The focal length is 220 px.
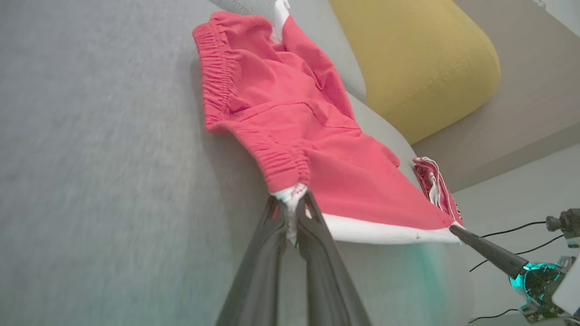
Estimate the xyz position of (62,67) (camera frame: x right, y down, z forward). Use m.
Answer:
(-0.119, -0.055, 0.109)

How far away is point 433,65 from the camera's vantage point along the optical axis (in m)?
0.626

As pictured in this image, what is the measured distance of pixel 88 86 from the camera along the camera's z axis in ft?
0.375

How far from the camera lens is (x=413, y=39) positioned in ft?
2.163

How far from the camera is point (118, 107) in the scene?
12.1 centimetres

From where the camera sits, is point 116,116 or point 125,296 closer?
point 125,296

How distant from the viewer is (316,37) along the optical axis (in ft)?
1.810

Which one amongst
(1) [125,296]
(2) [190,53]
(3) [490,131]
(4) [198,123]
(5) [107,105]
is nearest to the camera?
(1) [125,296]

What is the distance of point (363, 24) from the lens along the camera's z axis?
0.801 meters

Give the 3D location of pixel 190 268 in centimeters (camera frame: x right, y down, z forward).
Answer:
(-5.1, 5.0, 11.4)

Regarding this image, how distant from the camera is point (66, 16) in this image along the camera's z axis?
12.2 centimetres

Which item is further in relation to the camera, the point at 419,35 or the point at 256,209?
the point at 419,35

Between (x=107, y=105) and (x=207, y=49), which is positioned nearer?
(x=107, y=105)

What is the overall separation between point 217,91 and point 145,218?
0.314 ft

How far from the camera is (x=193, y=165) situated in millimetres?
136

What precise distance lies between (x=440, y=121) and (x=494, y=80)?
0.182 metres

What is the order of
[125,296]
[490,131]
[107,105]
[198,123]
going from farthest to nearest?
[490,131]
[198,123]
[107,105]
[125,296]

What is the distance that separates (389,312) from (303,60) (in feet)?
0.985

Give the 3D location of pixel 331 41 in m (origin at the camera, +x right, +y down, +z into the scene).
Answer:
(0.117, -0.367, 0.611)

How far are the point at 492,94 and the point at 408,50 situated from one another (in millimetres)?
334

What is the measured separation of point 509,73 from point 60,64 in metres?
1.073

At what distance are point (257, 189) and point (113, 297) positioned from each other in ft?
0.318

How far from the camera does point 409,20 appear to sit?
67.8 cm
